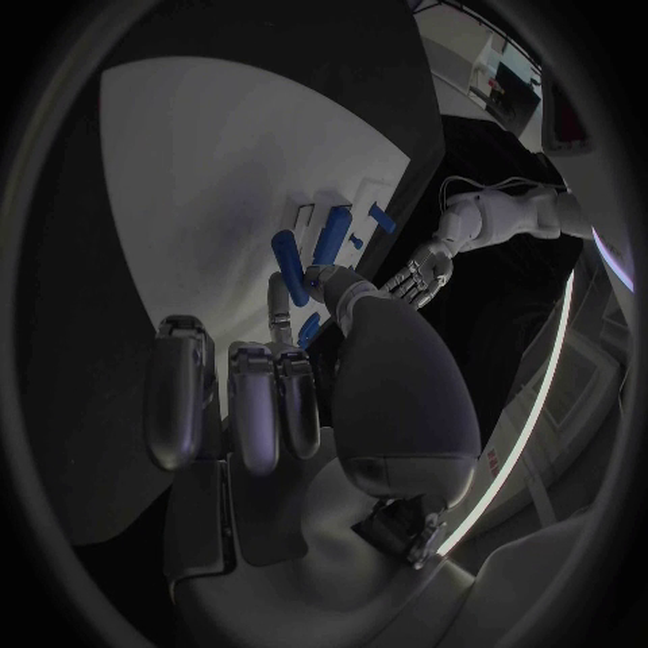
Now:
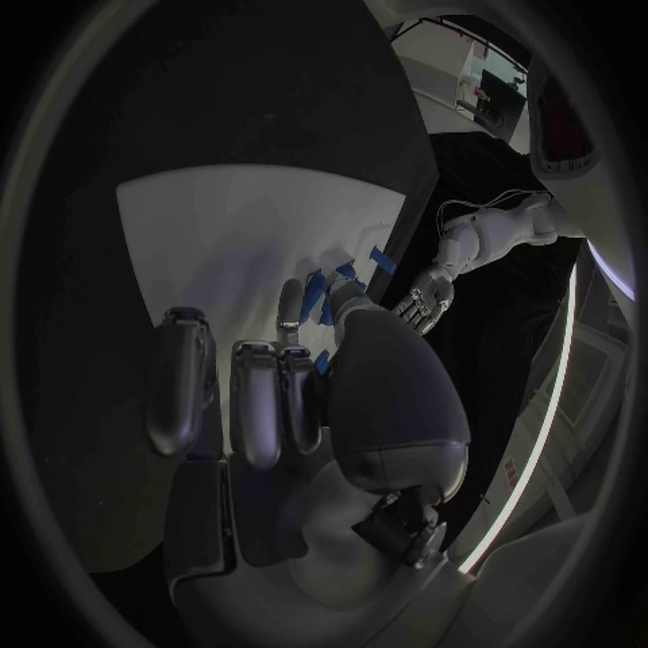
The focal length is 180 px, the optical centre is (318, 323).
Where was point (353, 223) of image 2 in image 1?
[353, 168]
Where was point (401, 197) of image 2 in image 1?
[405, 159]
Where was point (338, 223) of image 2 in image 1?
[338, 162]
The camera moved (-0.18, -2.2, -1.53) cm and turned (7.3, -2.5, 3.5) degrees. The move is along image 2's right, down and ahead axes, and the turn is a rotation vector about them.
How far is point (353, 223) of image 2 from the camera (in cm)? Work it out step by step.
Match in image 1: (353, 168)
Lens distortion: too large to triangulate
Depth ≈ 19.7 cm
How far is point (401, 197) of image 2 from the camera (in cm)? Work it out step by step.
Match in image 1: (405, 159)
Lens distortion: too large to triangulate
Depth ≈ 29.0 cm
